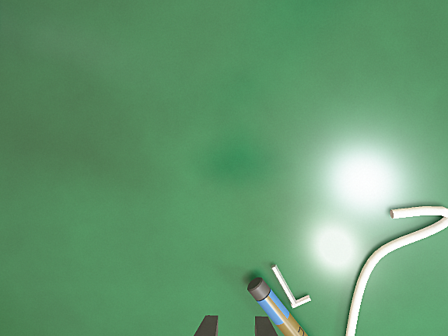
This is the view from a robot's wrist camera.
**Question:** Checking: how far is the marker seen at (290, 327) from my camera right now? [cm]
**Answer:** 26.2

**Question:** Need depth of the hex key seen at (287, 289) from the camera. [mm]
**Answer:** 266

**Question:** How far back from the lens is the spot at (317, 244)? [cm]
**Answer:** 26.1

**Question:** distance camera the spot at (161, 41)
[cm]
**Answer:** 23.6

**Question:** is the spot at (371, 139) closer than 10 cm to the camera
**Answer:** No

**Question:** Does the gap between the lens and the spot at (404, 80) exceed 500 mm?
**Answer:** No

